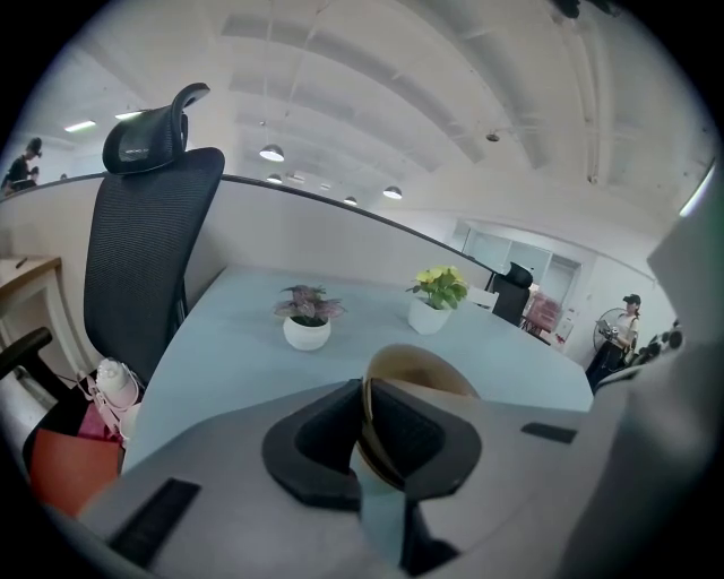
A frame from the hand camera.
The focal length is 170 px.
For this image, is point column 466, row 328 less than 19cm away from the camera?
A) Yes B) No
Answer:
B
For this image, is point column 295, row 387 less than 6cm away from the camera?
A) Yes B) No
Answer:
B
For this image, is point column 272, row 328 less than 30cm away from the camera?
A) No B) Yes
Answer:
B
